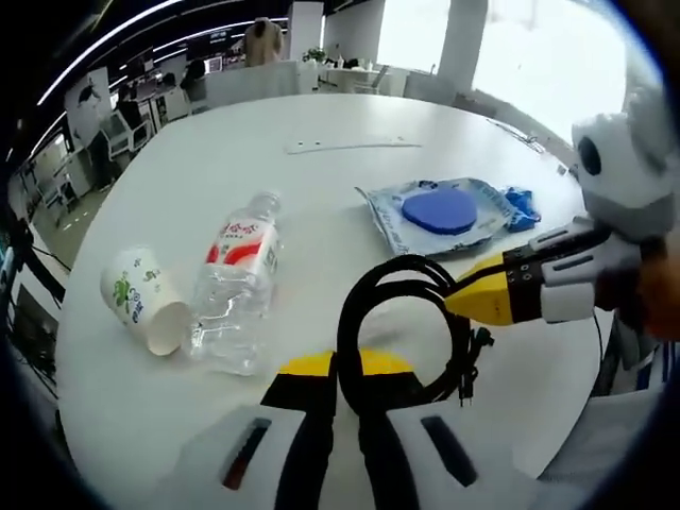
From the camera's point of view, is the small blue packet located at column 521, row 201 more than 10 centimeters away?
yep
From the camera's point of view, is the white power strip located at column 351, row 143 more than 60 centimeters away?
nope
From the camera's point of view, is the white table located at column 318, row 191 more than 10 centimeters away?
yep
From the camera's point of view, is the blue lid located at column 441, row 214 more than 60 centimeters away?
nope
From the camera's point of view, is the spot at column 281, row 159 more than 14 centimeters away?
yep
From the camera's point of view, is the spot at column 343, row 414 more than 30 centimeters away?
nope
